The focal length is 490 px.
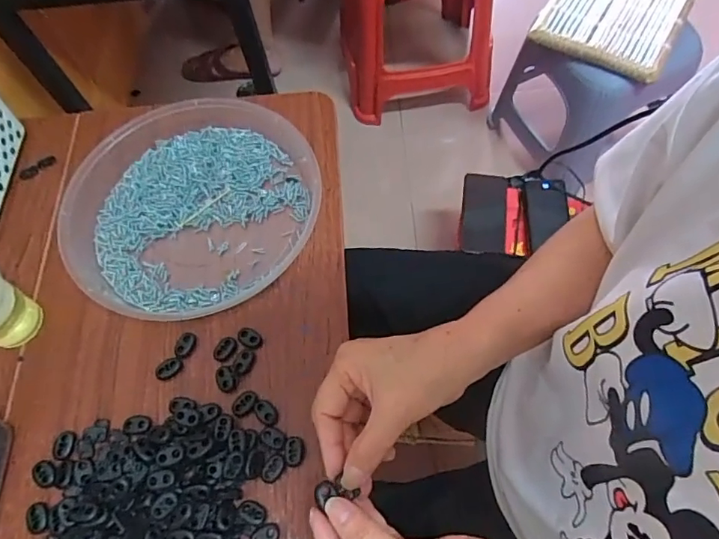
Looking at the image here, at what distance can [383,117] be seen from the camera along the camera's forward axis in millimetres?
1222

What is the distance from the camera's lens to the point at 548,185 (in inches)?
32.43

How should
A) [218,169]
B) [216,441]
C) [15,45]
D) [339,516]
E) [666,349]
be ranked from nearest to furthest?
[666,349], [339,516], [216,441], [218,169], [15,45]

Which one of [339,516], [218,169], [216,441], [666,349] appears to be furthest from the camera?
[218,169]

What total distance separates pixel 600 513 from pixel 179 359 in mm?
337

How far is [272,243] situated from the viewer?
0.474 m

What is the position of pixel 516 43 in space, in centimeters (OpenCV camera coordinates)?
(45.4, -65.3, 140.7)

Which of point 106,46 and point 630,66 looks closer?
point 630,66

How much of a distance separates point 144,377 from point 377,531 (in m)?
0.243

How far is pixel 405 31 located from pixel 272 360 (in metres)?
1.165

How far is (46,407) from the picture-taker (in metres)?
0.426

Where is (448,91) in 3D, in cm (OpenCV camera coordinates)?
(21.9, -43.7, 120.6)

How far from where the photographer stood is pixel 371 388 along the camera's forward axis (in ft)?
1.025

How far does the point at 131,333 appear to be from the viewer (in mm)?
445

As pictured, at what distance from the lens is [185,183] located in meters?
0.501

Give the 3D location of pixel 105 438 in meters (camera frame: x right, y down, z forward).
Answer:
(-0.203, 0.135, 0.408)

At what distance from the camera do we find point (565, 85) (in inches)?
34.75

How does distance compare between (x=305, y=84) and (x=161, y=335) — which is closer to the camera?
(x=161, y=335)

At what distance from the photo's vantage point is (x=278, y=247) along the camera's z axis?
18.64 inches

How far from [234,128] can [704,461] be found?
0.482 m

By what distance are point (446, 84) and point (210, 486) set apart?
1.015 m

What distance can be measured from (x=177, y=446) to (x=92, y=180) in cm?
27.7
